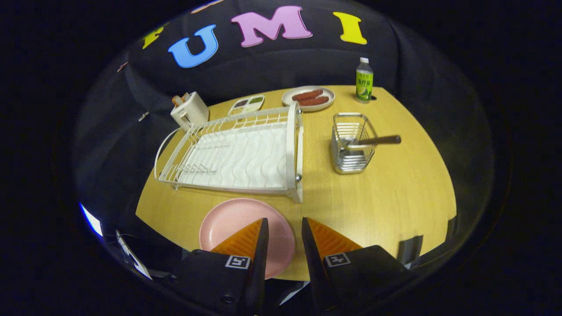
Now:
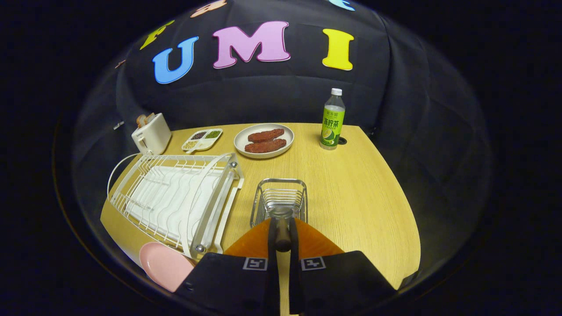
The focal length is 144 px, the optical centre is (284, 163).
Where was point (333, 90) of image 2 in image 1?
[361, 59]
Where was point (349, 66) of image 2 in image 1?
[364, 41]
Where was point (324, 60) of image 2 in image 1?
[342, 36]
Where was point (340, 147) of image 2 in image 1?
[373, 102]
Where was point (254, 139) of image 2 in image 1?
[299, 98]
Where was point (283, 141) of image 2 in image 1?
[326, 97]
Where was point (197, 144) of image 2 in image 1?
[243, 109]
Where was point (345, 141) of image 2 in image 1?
[375, 98]
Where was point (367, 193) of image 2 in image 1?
[401, 134]
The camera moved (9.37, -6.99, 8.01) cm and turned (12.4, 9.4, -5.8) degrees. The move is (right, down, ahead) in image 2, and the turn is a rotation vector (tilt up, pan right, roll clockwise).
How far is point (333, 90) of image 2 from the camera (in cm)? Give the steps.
In image 1: (361, 59)
Lens distortion: too large to triangulate
Estimated depth ≈ 31.1 cm
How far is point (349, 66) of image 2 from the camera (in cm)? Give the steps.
In image 1: (364, 41)
Lens distortion: too large to triangulate
Estimated depth ≈ 46.6 cm
